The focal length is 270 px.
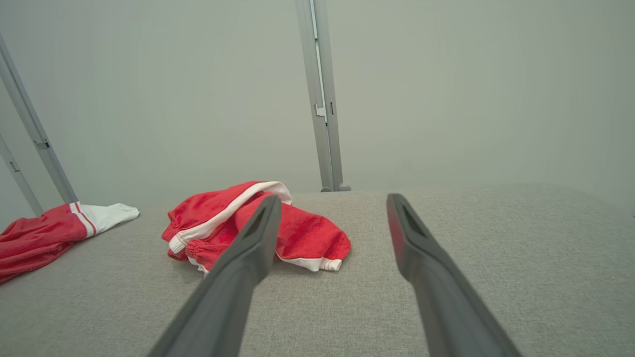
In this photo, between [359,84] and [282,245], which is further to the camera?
[359,84]

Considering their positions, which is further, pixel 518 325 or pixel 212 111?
pixel 212 111

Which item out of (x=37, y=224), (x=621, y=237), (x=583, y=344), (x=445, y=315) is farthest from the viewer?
(x=37, y=224)

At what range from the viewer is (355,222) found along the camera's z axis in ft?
1.319

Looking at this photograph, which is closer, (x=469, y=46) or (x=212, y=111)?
(x=469, y=46)

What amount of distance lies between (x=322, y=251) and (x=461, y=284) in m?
0.253

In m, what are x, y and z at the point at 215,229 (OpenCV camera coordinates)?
(-0.124, 0.063, 0.327)

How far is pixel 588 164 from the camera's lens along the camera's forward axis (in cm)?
73.8

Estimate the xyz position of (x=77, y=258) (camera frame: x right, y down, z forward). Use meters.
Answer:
(-0.381, 0.127, 0.417)

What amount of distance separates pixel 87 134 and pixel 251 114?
61.8 centimetres

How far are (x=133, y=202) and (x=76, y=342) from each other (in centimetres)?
86.0

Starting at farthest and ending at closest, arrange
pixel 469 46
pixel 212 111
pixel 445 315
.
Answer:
pixel 212 111 → pixel 469 46 → pixel 445 315

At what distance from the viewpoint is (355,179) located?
86.8 cm

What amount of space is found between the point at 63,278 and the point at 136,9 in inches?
29.78

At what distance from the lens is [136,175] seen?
96.5cm

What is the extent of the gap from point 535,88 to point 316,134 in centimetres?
61.4

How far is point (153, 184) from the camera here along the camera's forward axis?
3.180ft

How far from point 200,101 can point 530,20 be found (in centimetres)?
93.4

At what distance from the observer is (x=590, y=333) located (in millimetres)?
205

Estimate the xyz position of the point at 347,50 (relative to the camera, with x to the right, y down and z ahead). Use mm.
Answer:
(84, -353, 732)

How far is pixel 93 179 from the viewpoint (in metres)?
0.998

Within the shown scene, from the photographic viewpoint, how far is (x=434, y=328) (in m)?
0.063

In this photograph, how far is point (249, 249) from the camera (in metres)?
0.084
